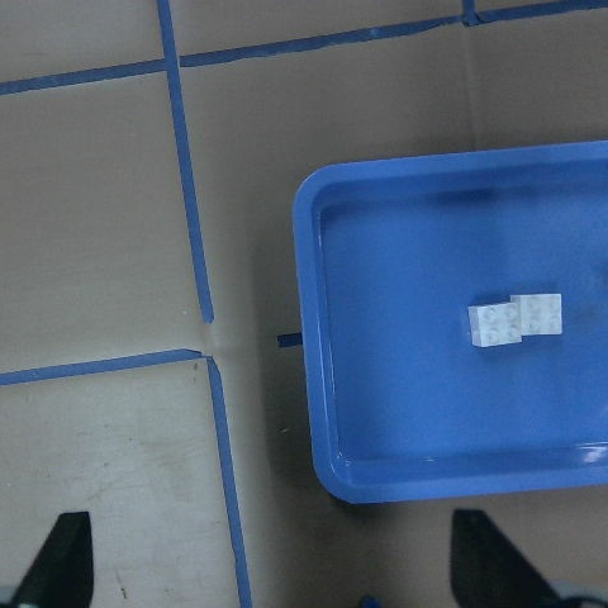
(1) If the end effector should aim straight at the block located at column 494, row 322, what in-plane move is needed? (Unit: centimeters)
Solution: right: 19.5cm, then up: 1.0cm
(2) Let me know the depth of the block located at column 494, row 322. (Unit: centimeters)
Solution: 46.4cm
